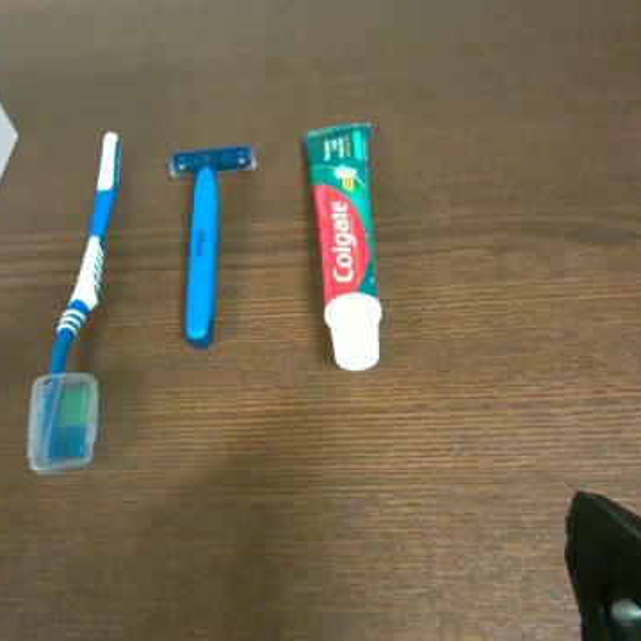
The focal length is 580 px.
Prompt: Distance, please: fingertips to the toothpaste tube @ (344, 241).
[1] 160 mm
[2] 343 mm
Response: [1] 160 mm

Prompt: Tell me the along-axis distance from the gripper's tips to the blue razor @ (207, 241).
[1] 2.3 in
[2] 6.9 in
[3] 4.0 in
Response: [2] 6.9 in

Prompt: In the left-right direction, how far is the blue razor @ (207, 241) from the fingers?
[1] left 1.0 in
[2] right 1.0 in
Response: [1] left 1.0 in

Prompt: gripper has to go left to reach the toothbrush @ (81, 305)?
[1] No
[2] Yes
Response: [2] Yes

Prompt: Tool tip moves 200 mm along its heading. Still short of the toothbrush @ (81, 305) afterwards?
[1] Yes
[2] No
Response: [2] No

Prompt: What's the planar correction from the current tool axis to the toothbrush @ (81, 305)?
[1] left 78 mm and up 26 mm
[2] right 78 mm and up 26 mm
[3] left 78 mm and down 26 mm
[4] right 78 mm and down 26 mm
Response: [3] left 78 mm and down 26 mm

